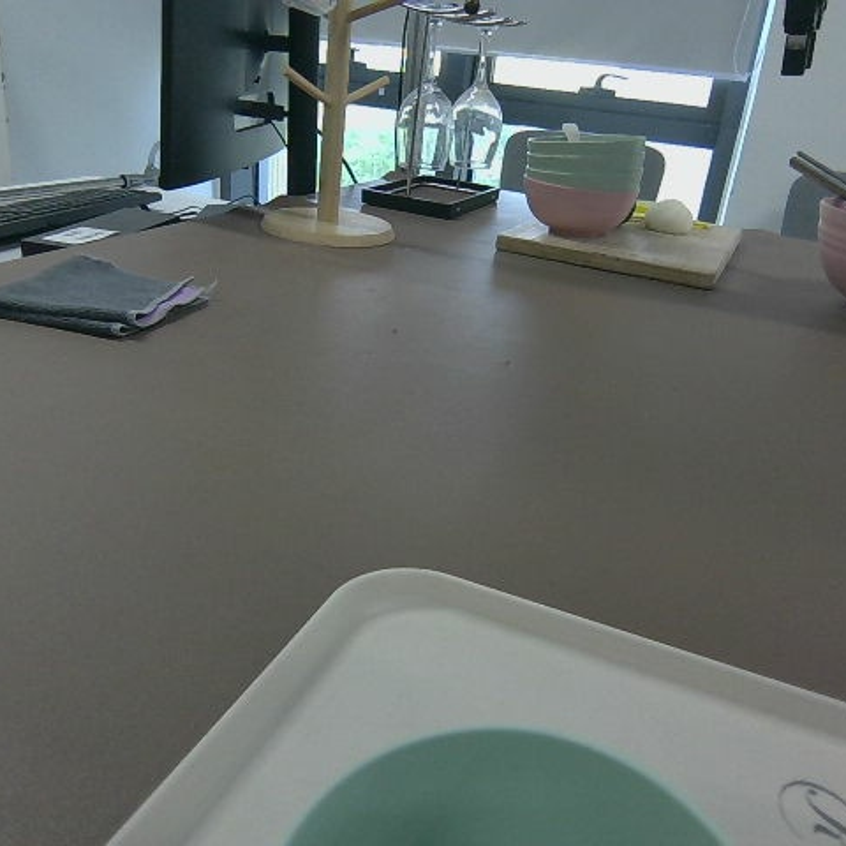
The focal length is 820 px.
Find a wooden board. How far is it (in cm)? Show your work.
Location: (693, 259)
Opposite edges: (497, 247), (728, 258)
Size in pixels = √((728 - 497)² + (258 - 247)²) = 231 px
True size ≈ 25.8 cm
Depth = focal length · true size / size in pixels = 820 · 25.8 / 231 = 91.6 cm
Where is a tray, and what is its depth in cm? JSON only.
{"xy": [415, 653], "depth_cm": 29.1}
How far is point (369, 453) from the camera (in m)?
0.436
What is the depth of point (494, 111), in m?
1.234
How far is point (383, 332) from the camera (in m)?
0.623
